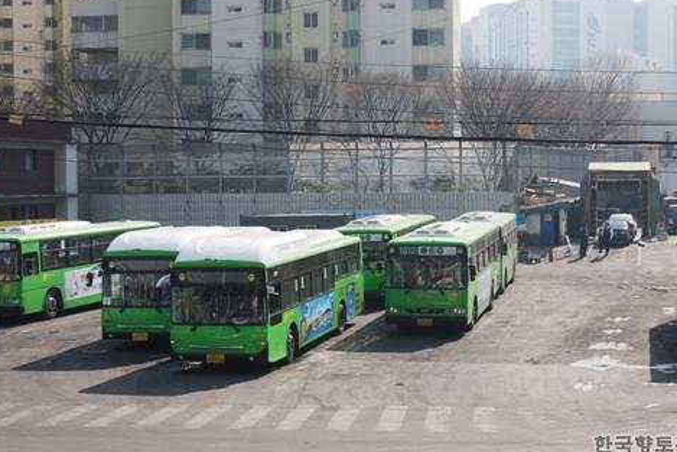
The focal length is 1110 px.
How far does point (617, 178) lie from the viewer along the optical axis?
192 feet

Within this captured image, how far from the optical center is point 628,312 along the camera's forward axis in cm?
3367

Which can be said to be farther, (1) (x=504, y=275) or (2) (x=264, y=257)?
(1) (x=504, y=275)

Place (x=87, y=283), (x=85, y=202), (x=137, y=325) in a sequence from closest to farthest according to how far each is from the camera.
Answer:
(x=137, y=325), (x=87, y=283), (x=85, y=202)

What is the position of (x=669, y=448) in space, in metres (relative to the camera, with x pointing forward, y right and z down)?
(16.74, 5.03, 3.38)

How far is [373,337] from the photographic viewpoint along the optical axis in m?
29.6

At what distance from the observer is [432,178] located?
59326 mm

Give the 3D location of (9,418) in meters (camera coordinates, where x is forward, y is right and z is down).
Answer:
(20.30, -5.95, 3.47)

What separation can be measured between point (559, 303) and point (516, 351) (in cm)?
931

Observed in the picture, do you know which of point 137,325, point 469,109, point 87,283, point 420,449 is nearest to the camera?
point 420,449

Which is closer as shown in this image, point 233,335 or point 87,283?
point 233,335

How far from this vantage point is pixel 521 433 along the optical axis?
18092 millimetres

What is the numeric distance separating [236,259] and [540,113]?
56.4m

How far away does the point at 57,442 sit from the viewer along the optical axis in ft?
58.6

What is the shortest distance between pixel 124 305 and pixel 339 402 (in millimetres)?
8327

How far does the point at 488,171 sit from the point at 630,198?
7800 mm

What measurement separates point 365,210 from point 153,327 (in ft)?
98.9

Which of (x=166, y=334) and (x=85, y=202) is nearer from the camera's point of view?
(x=166, y=334)

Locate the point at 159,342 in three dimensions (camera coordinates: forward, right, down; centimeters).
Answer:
(2894, -464, 303)

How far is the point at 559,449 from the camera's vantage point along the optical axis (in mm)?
16689

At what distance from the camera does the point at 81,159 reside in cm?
6144

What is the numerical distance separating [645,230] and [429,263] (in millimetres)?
34362

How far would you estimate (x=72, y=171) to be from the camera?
58.3 metres
